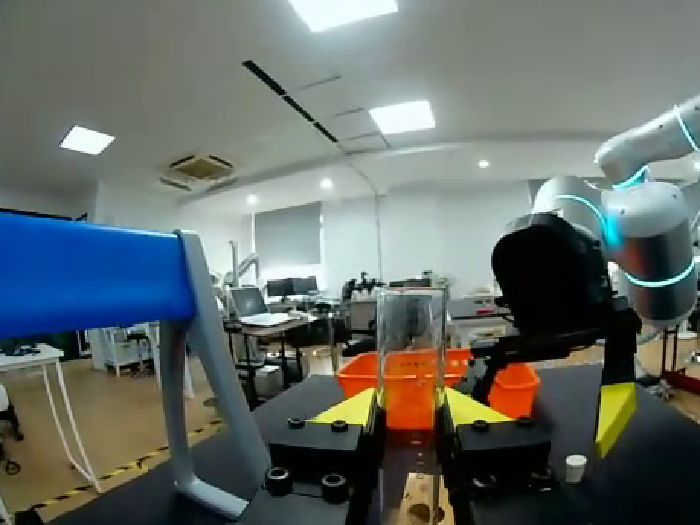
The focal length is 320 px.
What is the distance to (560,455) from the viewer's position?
26.5 cm

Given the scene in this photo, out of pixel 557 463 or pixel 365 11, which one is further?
pixel 365 11

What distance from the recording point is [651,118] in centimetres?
219.8

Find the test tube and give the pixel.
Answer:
(411,476)

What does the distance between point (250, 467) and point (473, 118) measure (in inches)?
140.14

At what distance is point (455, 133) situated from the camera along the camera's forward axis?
3441 mm

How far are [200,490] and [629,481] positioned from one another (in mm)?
441

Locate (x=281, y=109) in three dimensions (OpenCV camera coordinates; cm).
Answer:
(-70.0, -144.0, 279.5)

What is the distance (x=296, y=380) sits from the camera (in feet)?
8.691

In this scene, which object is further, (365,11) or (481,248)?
(481,248)

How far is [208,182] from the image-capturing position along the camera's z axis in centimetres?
445.8

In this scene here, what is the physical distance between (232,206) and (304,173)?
202.4 cm

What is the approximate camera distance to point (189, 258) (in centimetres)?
23.9

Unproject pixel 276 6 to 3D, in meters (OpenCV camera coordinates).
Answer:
(-0.535, -1.548, 1.495)

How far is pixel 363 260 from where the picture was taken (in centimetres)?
544.4

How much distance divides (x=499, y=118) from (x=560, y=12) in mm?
1685

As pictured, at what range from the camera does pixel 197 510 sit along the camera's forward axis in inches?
9.15

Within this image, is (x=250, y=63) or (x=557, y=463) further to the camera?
(x=250, y=63)
